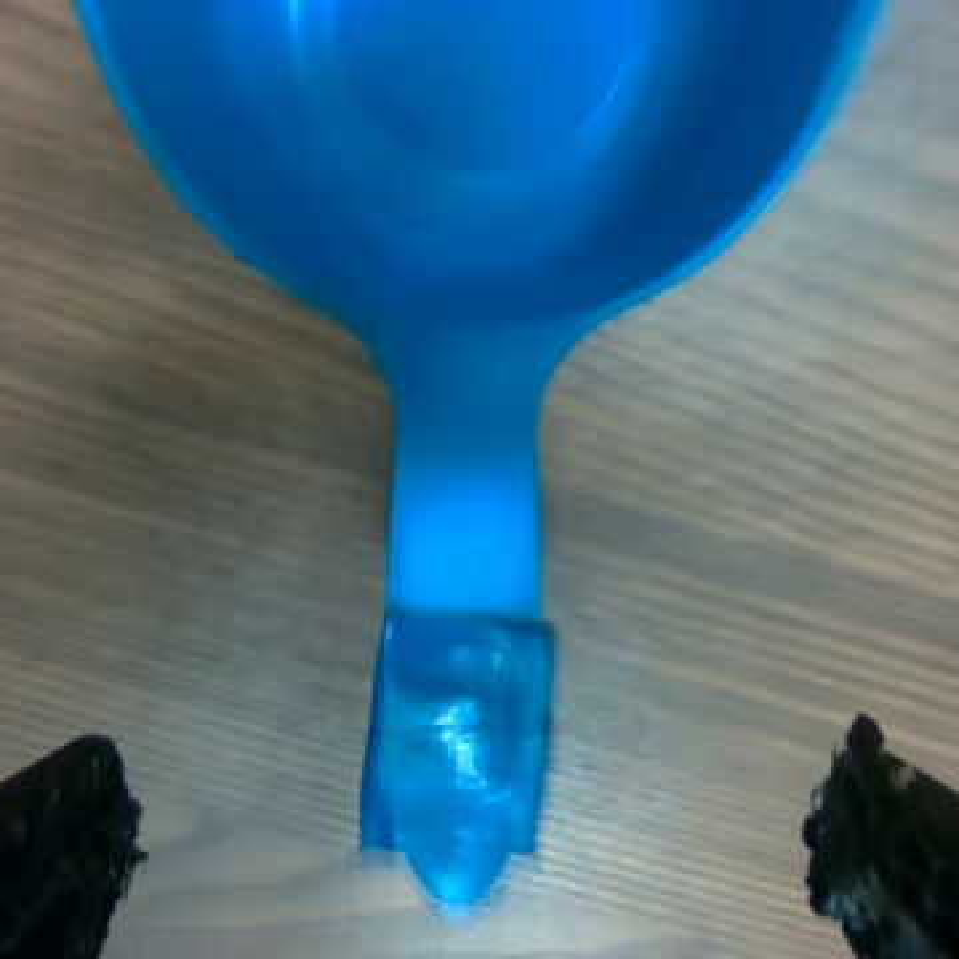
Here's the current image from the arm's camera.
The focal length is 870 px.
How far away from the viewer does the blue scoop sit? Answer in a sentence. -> It's about 14.0 cm away.
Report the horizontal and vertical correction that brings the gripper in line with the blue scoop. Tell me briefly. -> 0.2 cm left and 5.7 cm up.
